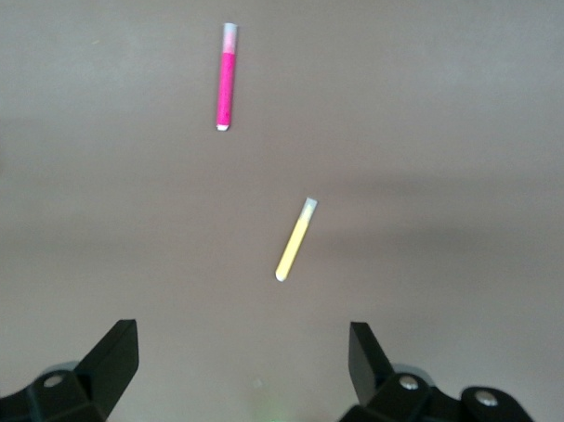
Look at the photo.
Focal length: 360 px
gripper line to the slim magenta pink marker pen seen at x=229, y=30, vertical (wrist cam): 0.240 m up
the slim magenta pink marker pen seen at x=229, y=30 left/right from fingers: 0.038 m left
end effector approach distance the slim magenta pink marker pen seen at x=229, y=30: 0.318 m
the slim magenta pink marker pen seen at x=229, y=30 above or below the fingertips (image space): above
